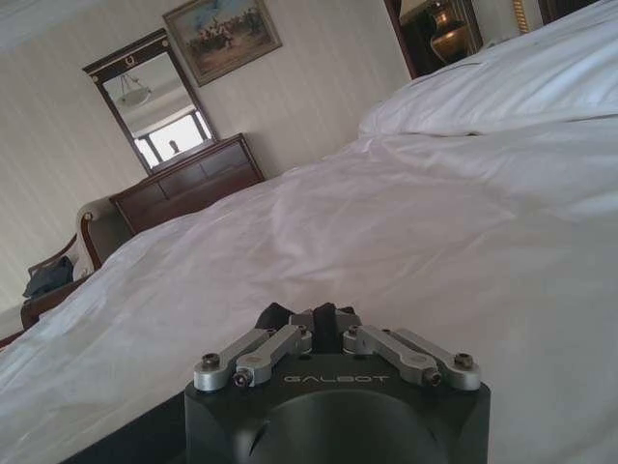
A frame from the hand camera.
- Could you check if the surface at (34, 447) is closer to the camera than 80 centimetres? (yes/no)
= yes
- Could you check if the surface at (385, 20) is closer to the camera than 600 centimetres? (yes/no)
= yes
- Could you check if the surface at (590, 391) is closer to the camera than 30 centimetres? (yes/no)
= yes
